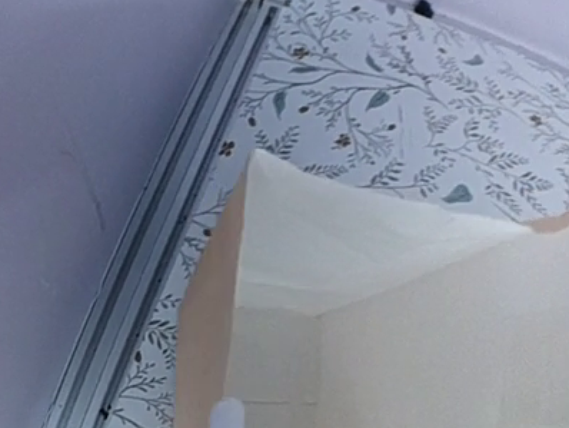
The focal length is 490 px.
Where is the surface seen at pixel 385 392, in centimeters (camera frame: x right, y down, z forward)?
(8.7, 14.7, 38.3)

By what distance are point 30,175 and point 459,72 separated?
0.42 m

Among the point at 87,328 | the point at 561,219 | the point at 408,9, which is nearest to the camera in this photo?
the point at 87,328

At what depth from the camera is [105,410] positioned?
0.35 m

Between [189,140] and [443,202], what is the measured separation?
9.41 inches

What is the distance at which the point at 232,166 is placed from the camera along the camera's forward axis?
42.4 cm

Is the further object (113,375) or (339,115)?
(339,115)

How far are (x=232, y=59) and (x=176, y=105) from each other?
0.252 ft

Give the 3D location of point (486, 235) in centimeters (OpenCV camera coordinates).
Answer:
(18.8, 1.8, 42.7)

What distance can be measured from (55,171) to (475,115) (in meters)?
0.39

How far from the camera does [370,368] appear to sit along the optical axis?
1.278ft

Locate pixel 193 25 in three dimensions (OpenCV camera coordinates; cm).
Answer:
(-8.3, -18.2, 43.8)

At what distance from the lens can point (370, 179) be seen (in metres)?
0.43

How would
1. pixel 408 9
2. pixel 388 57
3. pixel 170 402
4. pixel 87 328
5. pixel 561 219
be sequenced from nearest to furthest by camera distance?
pixel 170 402, pixel 87 328, pixel 561 219, pixel 388 57, pixel 408 9

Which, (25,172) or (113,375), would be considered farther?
(113,375)

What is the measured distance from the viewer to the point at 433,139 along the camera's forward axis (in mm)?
451

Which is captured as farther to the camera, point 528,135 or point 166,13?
point 528,135

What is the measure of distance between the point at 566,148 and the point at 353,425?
1.171 feet

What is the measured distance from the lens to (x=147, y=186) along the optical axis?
429mm

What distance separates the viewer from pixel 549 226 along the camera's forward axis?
43.3 cm

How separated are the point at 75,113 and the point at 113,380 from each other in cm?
20.9

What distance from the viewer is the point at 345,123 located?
449 millimetres

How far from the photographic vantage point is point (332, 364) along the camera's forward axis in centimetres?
38.9
